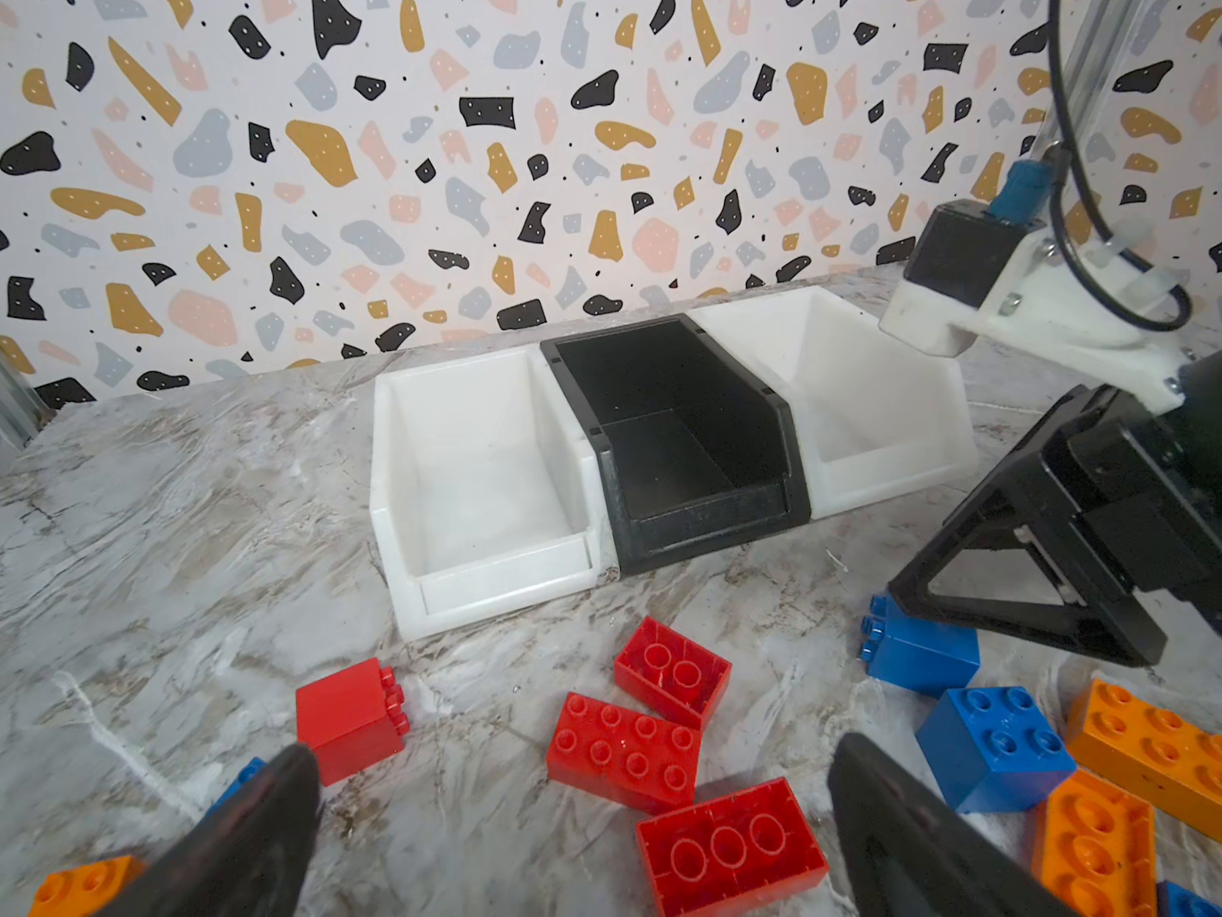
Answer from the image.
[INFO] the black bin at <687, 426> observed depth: 43 centimetres
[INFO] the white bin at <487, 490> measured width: 12 centimetres
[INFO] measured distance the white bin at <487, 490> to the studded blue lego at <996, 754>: 31 centimetres
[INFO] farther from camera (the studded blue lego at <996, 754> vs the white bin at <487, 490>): the white bin
